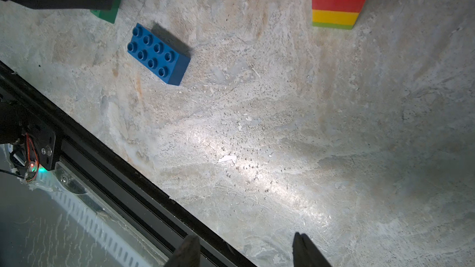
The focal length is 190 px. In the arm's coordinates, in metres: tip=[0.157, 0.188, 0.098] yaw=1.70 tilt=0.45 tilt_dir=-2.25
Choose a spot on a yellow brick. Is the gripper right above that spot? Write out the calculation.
Yellow brick: at (331, 17)
Where the gripper would land: (273, 178)
Gap right in the image ~ 0.042 m
Gap up in the image ~ 0.128 m
Image right, in the arm's axes = (cos(yaw), sin(yaw)) = (cos(1.70), sin(1.70)) = (-0.129, 0.992)
Image up, in the arm's axes = (-sin(yaw), cos(yaw)) = (-0.992, -0.129)
Move = gap right * image right + gap up * image up = 0.042 * (-0.129, 0.992) + 0.128 * (-0.992, -0.129) = (-0.132, 0.025) m
Goal = tip + move = (0.157, 0.188) + (-0.132, 0.025) = (0.025, 0.213) m
Distance to move = sqrt((-0.132)**2 + 0.025**2) = 0.134 m
Lined up (within 0.02 m)? 0.134 >= 0.02, so no
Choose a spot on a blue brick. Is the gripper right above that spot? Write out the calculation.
Blue brick: at (158, 57)
Where the gripper would land: (273, 178)
Gap right in the image ~ -0.117 m
Gap up in the image ~ 0.113 m
Image right, in the arm's axes = (cos(yaw), sin(yaw)) = (cos(1.70), sin(1.70)) = (-0.129, 0.992)
Image up, in the arm's axes = (-sin(yaw), cos(yaw)) = (-0.992, -0.129)
Move = gap right * image right + gap up * image up = -0.117 * (-0.129, 0.992) + 0.113 * (-0.992, -0.129) = (-0.097, -0.131) m
Goal = tip + move = (0.157, 0.188) + (-0.097, -0.131) = (0.060, 0.057) m
Distance to move = sqrt((-0.097)**2 + (-0.131)**2) = 0.163 m
Lined up (within 0.02 m)? 0.163 >= 0.02, so no
